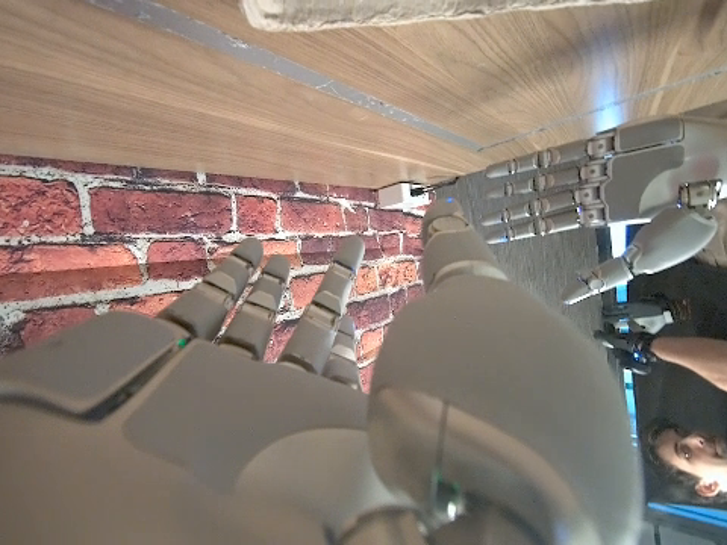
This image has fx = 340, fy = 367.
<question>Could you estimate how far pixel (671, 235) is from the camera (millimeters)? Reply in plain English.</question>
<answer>The estimated depth of pixel (671, 235) from the camera is 322 millimeters.</answer>
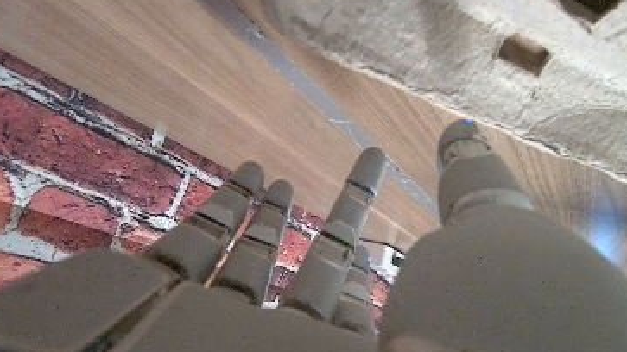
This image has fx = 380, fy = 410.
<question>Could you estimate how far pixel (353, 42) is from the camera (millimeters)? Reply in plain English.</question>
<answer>The estimated depth of pixel (353, 42) from the camera is 151 millimeters.</answer>
